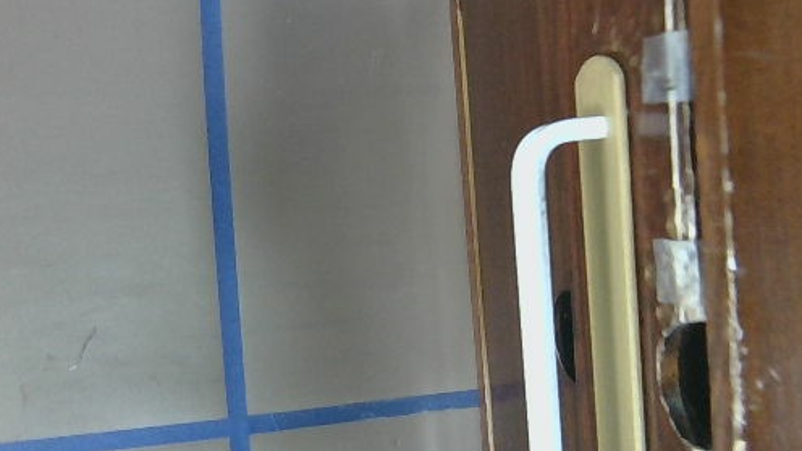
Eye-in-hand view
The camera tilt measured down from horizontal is 73 degrees.
